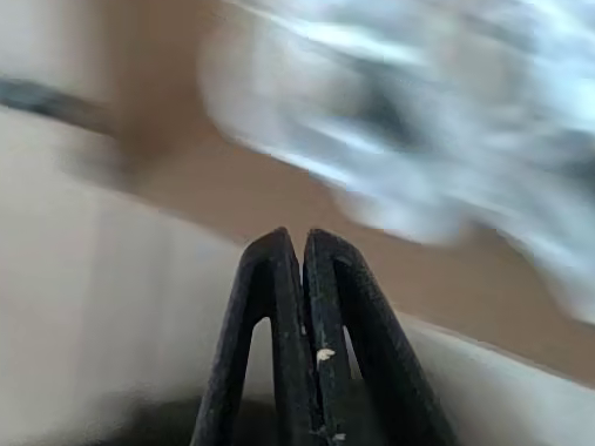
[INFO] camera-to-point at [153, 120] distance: 43.2 cm
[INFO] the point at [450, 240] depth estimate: 36.7 cm
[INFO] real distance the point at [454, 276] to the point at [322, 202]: 8.0 cm
